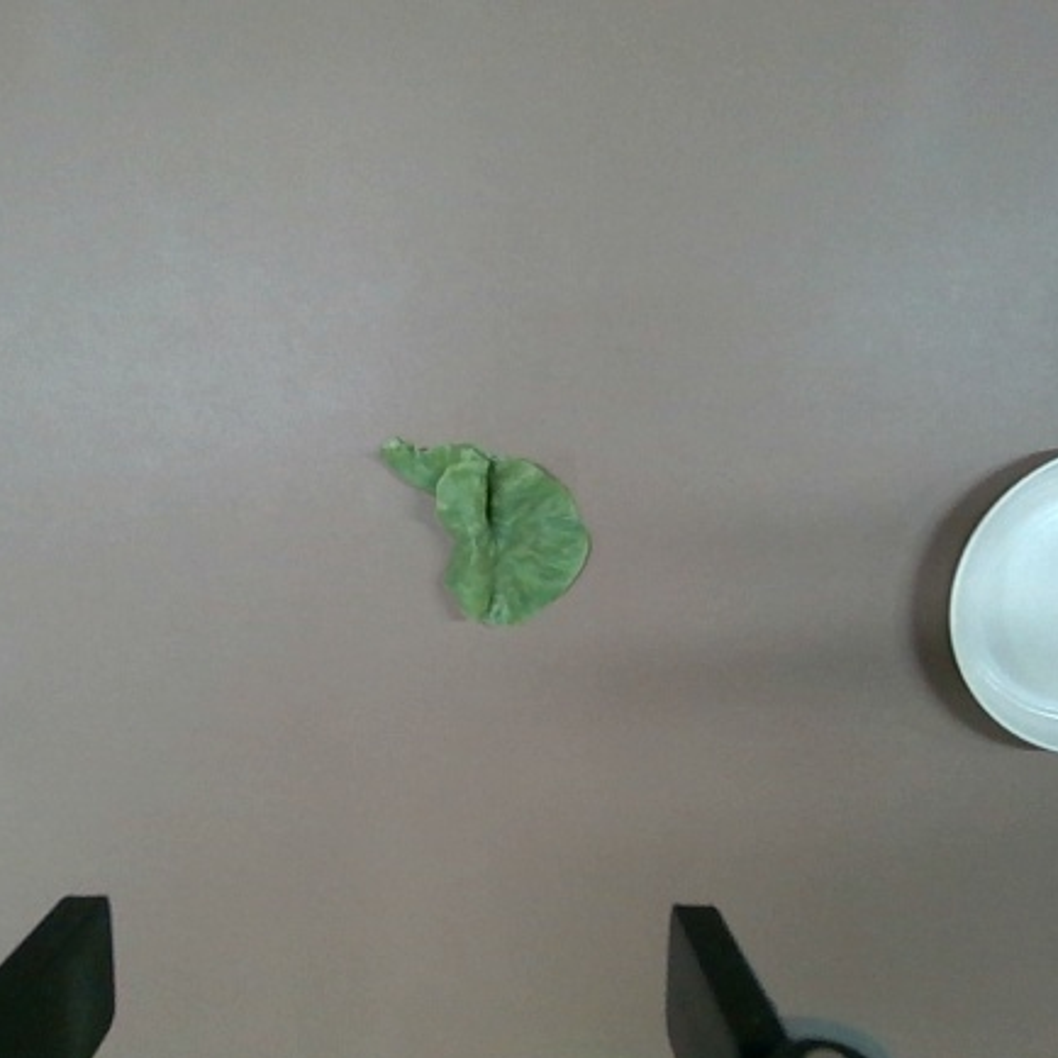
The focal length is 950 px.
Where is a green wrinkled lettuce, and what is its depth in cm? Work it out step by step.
Location: (522, 542)
Edge pixels: (461, 444), (542, 607)
Size in pixels = √((542 - 461)² + (607 - 444)²) = 182 px
Real size ≈ 11.9 cm
Distance from the camera = focal length · real size / size in pixels = 950 · 11.9 / 182 = 62.1 cm
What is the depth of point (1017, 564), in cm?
59.3
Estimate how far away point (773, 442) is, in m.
0.599
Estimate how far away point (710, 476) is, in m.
0.605
